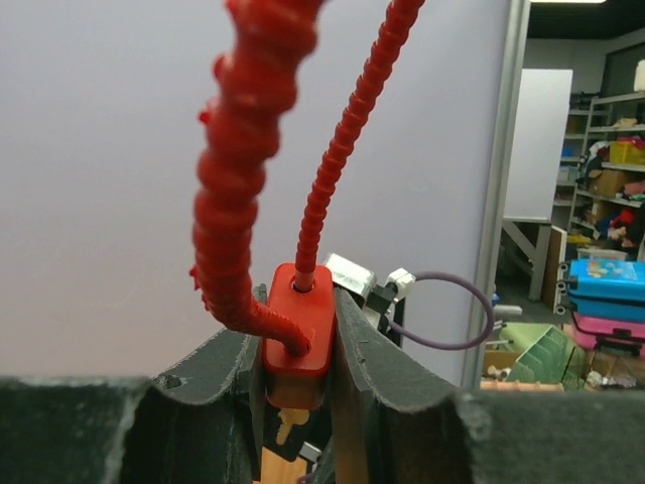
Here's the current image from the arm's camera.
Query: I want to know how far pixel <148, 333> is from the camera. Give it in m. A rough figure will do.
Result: I'd estimate 0.86m.
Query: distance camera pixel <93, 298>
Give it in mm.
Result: Looks like 848mm.
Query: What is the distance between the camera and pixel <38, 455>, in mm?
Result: Roughly 30mm.
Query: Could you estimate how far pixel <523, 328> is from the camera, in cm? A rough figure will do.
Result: 263cm from the camera.
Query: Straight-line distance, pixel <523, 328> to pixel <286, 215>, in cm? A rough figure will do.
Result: About 229cm apart.
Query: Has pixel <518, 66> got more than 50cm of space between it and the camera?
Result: yes
